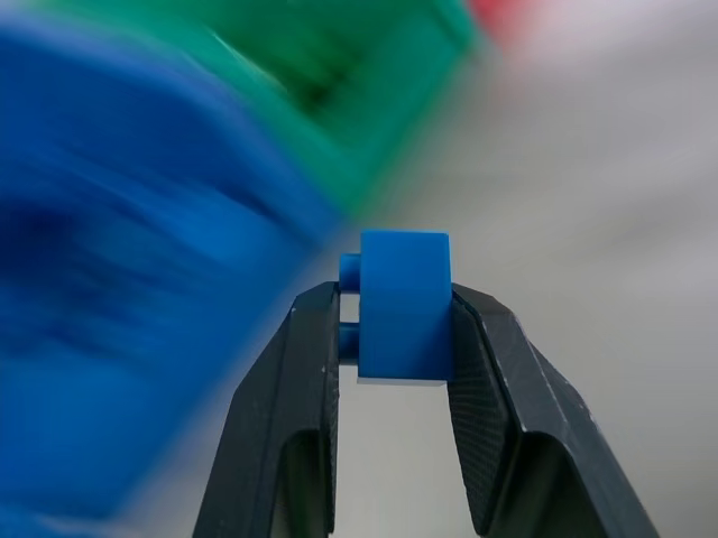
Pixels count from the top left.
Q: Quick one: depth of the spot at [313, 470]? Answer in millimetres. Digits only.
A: 61
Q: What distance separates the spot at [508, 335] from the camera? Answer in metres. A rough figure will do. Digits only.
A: 0.07
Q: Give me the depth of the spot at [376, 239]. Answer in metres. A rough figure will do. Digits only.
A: 0.09
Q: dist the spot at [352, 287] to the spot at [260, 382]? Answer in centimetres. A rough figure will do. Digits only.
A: 3
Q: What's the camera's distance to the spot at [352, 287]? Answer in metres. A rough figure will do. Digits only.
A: 0.09
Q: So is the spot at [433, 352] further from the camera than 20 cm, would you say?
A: No
